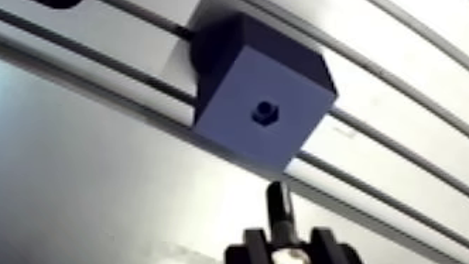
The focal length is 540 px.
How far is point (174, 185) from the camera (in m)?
0.48
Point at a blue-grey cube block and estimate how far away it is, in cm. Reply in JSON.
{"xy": [266, 84], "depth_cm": 35.2}
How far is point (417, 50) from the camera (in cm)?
39.7
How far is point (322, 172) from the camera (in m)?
0.47
